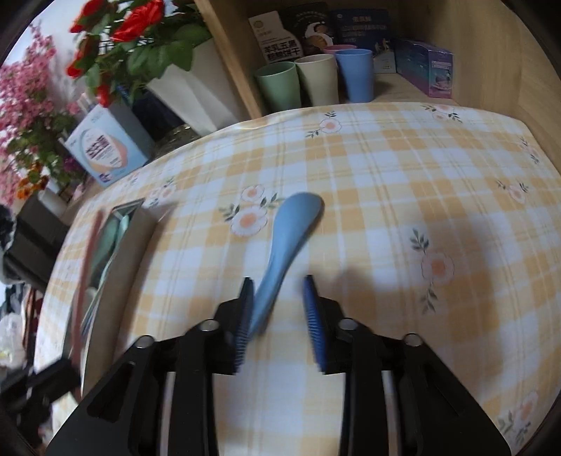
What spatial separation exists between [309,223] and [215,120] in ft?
0.934

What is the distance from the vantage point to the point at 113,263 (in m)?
0.191

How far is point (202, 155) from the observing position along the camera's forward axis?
32.6cm

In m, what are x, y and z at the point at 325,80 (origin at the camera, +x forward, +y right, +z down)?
(0.298, 0.083, -0.261)

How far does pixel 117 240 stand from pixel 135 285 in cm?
10.3

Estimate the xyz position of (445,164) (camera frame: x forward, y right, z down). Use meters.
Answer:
(0.179, 0.188, -0.076)

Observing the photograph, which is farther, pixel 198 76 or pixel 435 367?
pixel 198 76

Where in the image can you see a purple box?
[424, 67]

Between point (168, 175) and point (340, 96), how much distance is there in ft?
1.157

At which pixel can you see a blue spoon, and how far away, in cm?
(291,228), 17.8 cm

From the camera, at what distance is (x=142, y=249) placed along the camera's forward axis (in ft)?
0.787

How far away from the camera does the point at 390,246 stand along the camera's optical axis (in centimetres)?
15.5

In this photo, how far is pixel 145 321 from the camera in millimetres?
183

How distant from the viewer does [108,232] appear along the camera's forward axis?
257mm

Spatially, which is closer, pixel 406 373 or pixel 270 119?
pixel 406 373

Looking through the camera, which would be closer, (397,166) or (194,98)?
(397,166)

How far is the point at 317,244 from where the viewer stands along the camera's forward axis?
0.177 metres

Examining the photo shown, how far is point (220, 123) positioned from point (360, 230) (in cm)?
31.5

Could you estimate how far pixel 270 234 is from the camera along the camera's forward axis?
198mm
